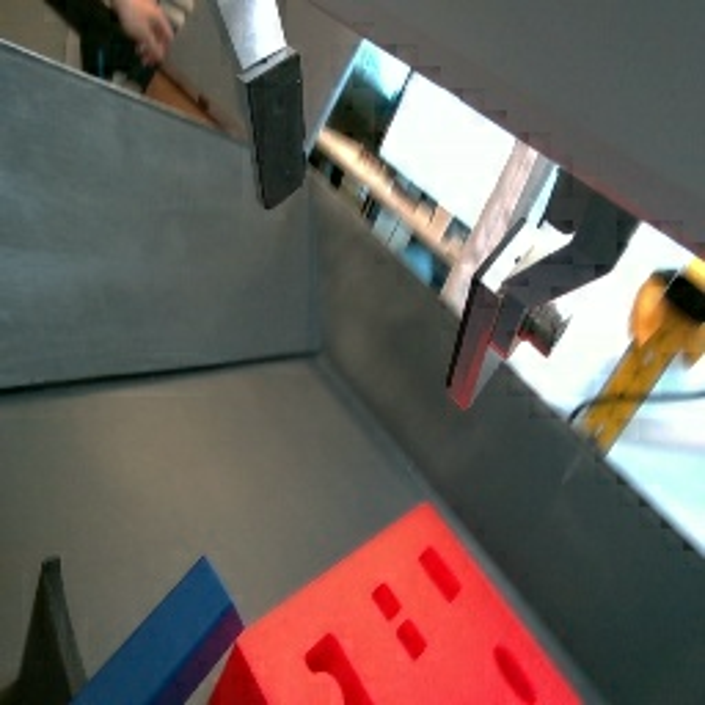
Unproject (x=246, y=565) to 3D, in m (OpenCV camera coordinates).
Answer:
(-0.075, 0.123, 0.329)

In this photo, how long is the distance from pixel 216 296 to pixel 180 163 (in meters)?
0.112

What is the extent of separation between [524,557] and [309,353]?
32.8cm

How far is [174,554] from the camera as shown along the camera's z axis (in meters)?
0.305

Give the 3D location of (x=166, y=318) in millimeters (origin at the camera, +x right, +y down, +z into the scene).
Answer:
(-177, -26, 427)

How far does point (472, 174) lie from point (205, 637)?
2.470m

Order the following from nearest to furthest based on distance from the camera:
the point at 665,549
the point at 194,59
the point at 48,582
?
the point at 48,582
the point at 665,549
the point at 194,59

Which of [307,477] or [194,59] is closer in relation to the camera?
[307,477]

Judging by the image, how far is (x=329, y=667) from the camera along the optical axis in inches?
10.46

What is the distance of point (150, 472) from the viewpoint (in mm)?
340

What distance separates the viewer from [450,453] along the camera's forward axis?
527mm

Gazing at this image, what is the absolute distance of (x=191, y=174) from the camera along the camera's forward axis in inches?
18.55

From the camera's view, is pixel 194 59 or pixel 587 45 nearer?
pixel 587 45

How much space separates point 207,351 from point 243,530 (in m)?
0.170

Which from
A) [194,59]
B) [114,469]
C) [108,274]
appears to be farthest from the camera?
[194,59]

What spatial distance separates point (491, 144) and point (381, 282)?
2.040m

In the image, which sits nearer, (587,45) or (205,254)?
(587,45)

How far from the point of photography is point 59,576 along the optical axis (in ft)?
0.618

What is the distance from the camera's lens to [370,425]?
0.559 metres

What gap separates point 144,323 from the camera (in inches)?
15.99

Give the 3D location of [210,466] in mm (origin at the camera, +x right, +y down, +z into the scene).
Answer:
(-118, 75, 376)

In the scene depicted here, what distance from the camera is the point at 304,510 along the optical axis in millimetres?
400

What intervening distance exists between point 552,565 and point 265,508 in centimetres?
31.9
